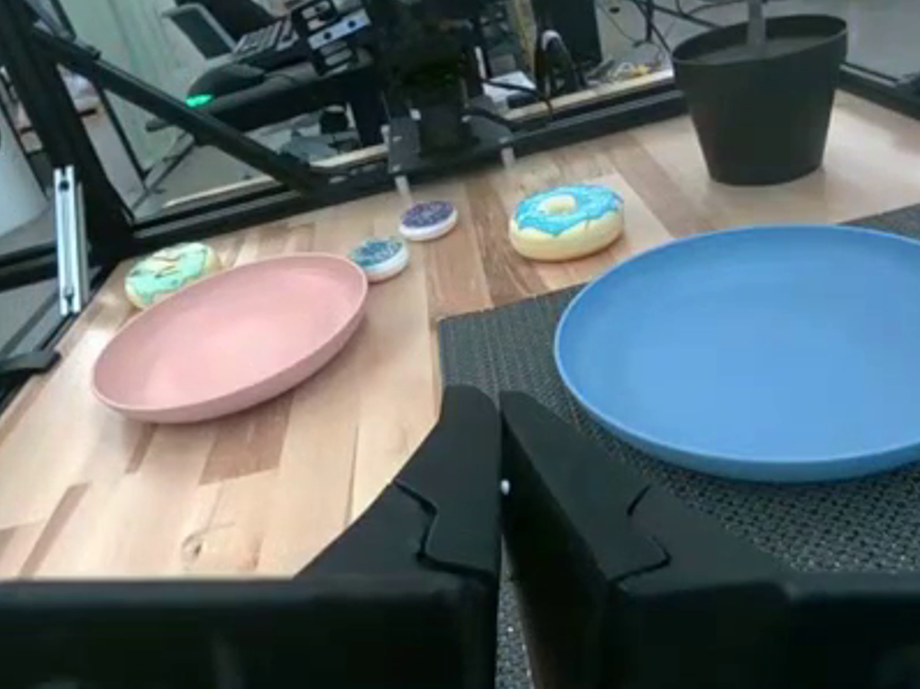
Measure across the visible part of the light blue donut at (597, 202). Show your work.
Physical span ≈ 7.2 cm
Opposite edges: (519, 224), (612, 190)
Span in the image = sqrt((612 - 519)^2 + (224 - 190)^2) = 99 px
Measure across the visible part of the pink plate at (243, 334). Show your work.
Physical span ≈ 18.4 cm
Opposite edges: (95, 394), (365, 290)
Span in the image = sqrt((365 - 95)^2 + (394 - 290)^2) = 289 px
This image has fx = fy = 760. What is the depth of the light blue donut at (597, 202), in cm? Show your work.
Depth = focal length * physical span / span in the image = 760 * 7.2 / 99 = 55.3 cm
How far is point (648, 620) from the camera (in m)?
0.053
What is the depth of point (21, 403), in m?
0.536
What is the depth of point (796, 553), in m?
0.275
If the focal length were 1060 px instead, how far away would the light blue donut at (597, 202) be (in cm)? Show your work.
Depth = focal length * physical span / span in the image = 1060 * 7.2 / 99 = 77.1 cm
